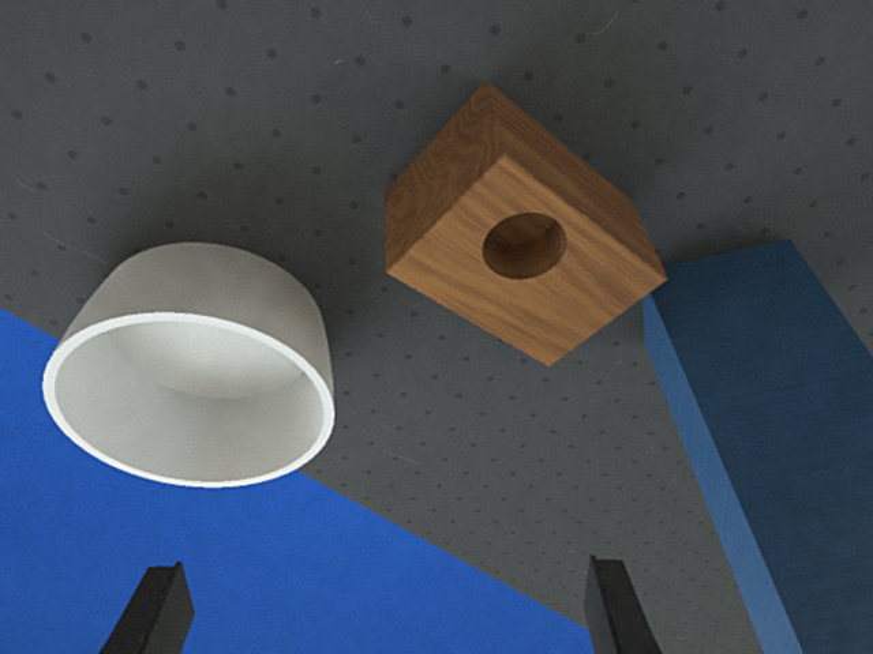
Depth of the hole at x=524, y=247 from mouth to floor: 2 cm
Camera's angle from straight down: 45 deg
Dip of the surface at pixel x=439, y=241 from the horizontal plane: 0 deg
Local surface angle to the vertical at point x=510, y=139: 0 deg
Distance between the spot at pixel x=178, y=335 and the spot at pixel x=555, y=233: 17 cm
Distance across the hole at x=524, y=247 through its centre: 3 cm
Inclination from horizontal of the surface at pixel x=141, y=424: 82 deg
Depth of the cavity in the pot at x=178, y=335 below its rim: 4 cm
